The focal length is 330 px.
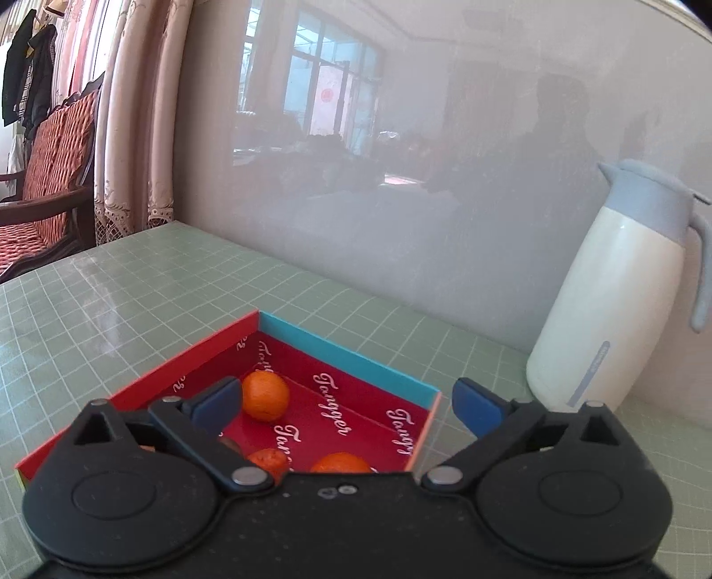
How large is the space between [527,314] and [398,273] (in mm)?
193

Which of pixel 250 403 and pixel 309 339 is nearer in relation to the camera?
pixel 250 403

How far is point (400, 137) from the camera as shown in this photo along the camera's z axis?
408mm

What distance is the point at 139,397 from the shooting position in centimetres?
19.0

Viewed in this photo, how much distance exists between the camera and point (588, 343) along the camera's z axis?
0.251 m

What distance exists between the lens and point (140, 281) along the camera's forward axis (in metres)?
0.402

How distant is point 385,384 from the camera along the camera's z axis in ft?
0.828

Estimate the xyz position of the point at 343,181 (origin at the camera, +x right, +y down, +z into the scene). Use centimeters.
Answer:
(-0.6, -17.9, 47.3)

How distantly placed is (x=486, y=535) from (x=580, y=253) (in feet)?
1.030

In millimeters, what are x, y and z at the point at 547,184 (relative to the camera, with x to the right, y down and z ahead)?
(244, -144, 333)

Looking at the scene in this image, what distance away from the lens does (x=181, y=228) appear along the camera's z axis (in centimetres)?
60.2

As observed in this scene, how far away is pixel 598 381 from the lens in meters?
0.251

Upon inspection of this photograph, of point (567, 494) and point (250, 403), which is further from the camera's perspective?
point (250, 403)

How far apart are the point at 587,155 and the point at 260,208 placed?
521mm

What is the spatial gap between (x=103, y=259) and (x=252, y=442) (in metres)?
0.427

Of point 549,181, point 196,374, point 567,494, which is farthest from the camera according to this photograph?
point 549,181

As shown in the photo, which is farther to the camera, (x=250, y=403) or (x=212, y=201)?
(x=212, y=201)

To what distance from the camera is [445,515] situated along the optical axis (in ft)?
0.151

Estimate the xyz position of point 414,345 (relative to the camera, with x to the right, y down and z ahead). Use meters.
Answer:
(0.078, 0.050, 0.380)

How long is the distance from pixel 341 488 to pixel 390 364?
294 millimetres

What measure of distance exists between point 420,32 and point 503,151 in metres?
0.205

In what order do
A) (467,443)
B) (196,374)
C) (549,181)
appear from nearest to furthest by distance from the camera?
(196,374), (467,443), (549,181)

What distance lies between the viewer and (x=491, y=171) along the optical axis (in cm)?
36.4
